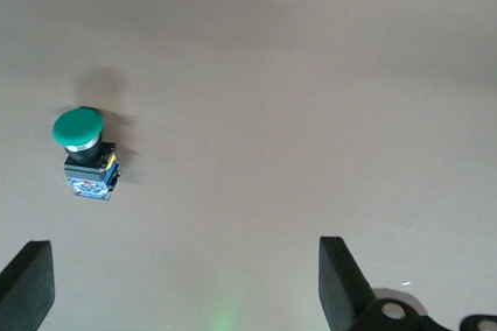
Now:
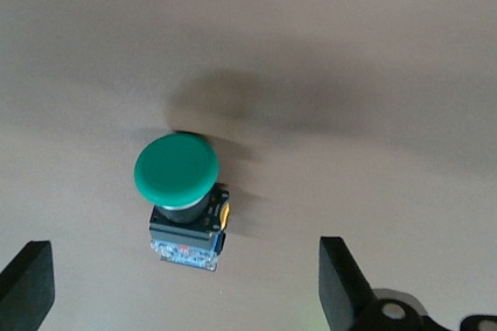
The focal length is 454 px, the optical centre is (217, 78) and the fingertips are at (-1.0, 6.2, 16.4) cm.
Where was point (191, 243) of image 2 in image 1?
[91, 177]
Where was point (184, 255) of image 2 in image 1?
[88, 189]
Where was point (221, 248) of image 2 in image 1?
[113, 183]
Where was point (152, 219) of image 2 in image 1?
[66, 162]
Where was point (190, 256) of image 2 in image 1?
[92, 189]
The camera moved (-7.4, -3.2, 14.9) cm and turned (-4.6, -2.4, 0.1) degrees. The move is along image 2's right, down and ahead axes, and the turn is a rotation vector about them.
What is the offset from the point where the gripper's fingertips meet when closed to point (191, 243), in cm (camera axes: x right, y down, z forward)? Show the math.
Match in image 1: (91, 177)
Lens distortion: small
With the camera's turn undone = (91, 177) rotated by (4.6, 2.4, -0.1) degrees = (113, 139)
Parallax in y = 139 - 243 = -104 px
Pixels from centre = 139 - 78 = 61 px
Depth = (focal length · move down - pixels from centre · move ahead) / parallax = (454 · (-3.2) - 61 · 14.9) / (-104) = (-1452.8 - 908.9) / (-104) = -2361.7 / (-104) = 22.7 cm
Right of the camera = (x - centre x) · depth / focal length = (191 - 217) · 22.7 / 454 = -1.3 cm
Down from the camera = (y - centre y) · depth / focal length = (243 - 78) · 22.7 / 454 = 8.2 cm
Offset = (right, down, depth) - fingertips = (-1.3, 8.2, 22.7) - (-1.0, 6.2, 16.4) = (-0.3, 2.0, 6.3) cm
Between the fingers? no
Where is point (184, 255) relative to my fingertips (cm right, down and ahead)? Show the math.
Match in image 1: (88, 189)
Lens distortion: small
With the camera's turn undone = (88, 189) rotated by (4.6, 2.4, -0.1) degrees = (110, 150)
Parallax in y = 150 - 255 = -105 px
Pixels from centre = 150 - 78 = 72 px
Depth = (focal length · move down - pixels from centre · move ahead) / parallax = (454 · (-3.2) - 72 · 14.9) / (-105) = (-1452.8 - 1072.8) / (-105) = -2525.6 / (-105) = 24.1 cm
Right of the camera = (x - centre x) · depth / focal length = (184 - 217) · 24.1 / 454 = -1.8 cm
Down from the camera = (y - centre y) · depth / focal length = (255 - 78) · 24.1 / 454 = 9.4 cm
Offset = (right, down, depth) - fingertips = (-1.8, 9.4, 24.1) - (-1.0, 6.2, 16.4) = (-0.8, 3.2, 7.7) cm
Between the fingers? no
